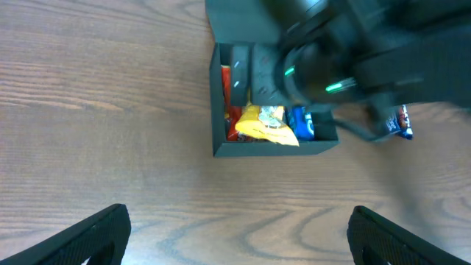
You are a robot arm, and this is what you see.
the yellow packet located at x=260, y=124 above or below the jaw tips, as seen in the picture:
above
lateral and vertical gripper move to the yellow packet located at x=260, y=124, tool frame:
right 3.4cm, then down 6.9cm
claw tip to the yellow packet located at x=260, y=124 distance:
25.7cm
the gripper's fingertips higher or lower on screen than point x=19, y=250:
higher
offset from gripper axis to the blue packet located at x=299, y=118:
right 11.3cm, then down 9.6cm
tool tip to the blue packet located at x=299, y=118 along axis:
32.9cm
